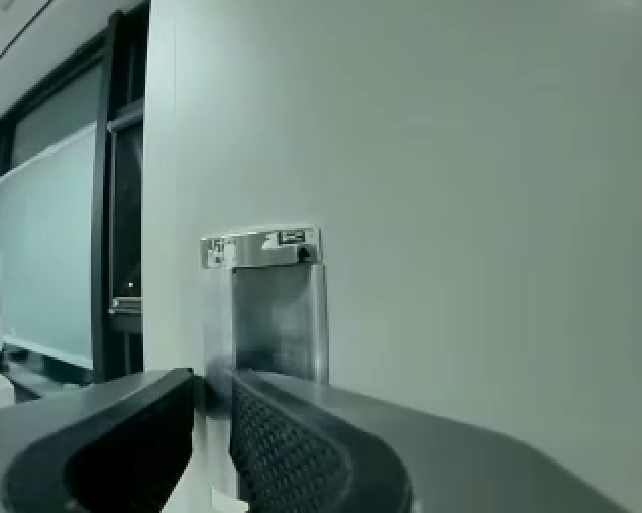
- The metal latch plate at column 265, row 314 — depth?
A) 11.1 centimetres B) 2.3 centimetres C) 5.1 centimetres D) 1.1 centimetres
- A
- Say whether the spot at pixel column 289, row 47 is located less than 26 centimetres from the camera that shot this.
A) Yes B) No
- A
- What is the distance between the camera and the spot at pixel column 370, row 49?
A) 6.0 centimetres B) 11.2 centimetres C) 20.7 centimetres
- B
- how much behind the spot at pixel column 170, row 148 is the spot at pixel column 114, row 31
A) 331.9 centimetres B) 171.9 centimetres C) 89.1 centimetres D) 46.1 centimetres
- C
